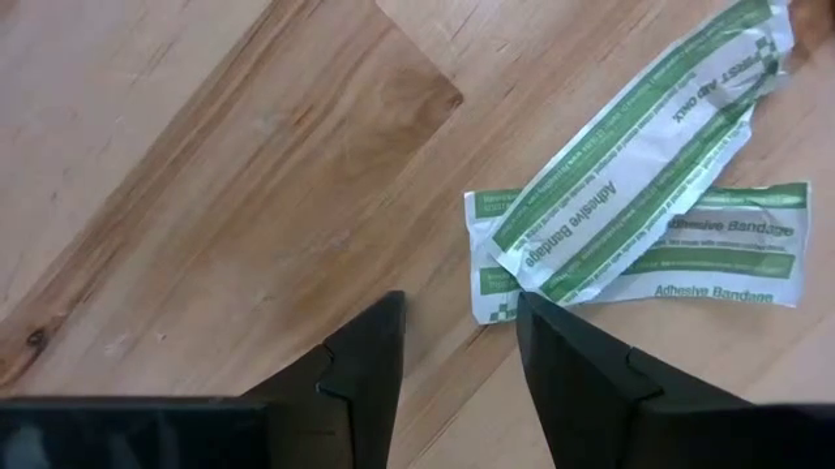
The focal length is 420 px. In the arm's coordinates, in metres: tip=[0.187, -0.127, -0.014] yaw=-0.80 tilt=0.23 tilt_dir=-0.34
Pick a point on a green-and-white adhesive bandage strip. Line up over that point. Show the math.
Green-and-white adhesive bandage strip: at (633, 170)
Where the gripper would land: (459, 311)
Error right in the image ≈ 0.033 m
Error up in the image ≈ 0.037 m
Image right, in the arm's axes = (cos(yaw), sin(yaw)) = (cos(-0.80), sin(-0.80)) = (0.697, -0.717)
Image up, in the arm's axes = (-sin(yaw), cos(yaw)) = (0.717, 0.697)
Move = error right · image right + error up · image up = 0.033 · (0.697, -0.717) + 0.037 · (0.717, 0.697) = (0.050, 0.002) m
Goal = tip + move = (0.187, -0.127) + (0.050, 0.002) = (0.237, -0.125) m
Length of the move = √(0.050² + 0.002²) = 0.050 m
Lined up already (within 0.02 m)? 0.050 ≥ 0.02, so no
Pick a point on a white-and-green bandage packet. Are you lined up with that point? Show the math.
White-and-green bandage packet: at (726, 254)
Where the gripper would land: (459, 311)
Error right in the image ≈ 0.058 m
Error up in the image ≈ 0.017 m
Image right, in the arm's axes = (cos(yaw), sin(yaw)) = (cos(-0.80), sin(-0.80)) = (0.697, -0.717)
Image up, in the arm's axes = (-sin(yaw), cos(yaw)) = (0.717, 0.697)
Move = error right · image right + error up · image up = 0.058 · (0.697, -0.717) + 0.017 · (0.717, 0.697) = (0.053, -0.030) m
Goal = tip + move = (0.187, -0.127) + (0.053, -0.030) = (0.240, -0.157) m
Length of the move = √(0.053² + (-0.030)²) = 0.061 m
Lined up (within 0.02 m)? 0.061 ≥ 0.02, so no
